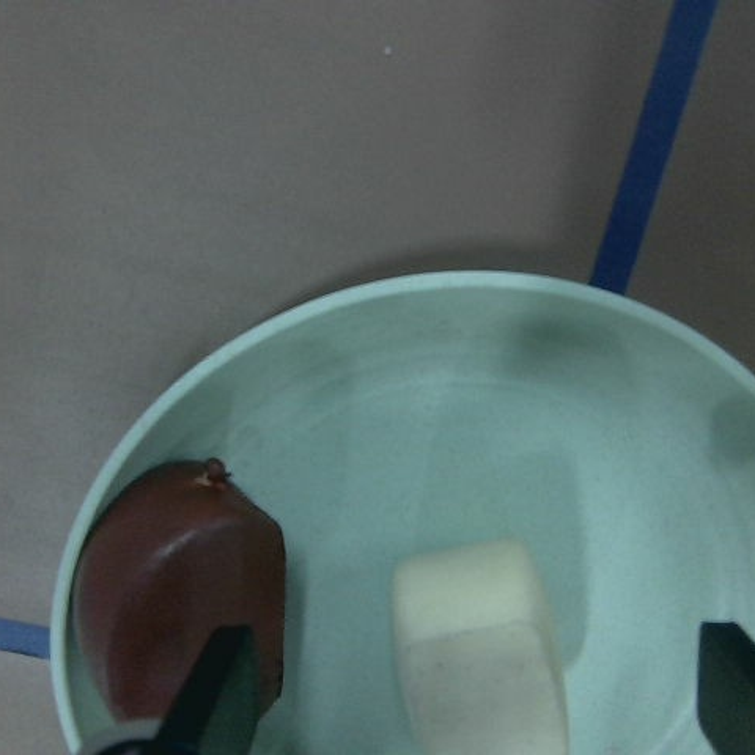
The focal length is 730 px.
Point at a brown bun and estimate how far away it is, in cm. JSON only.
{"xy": [176, 590], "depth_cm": 15.3}
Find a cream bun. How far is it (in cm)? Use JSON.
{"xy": [474, 637], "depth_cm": 15.9}
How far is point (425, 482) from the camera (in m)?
0.19
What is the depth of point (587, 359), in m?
0.17
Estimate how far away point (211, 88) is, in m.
0.17
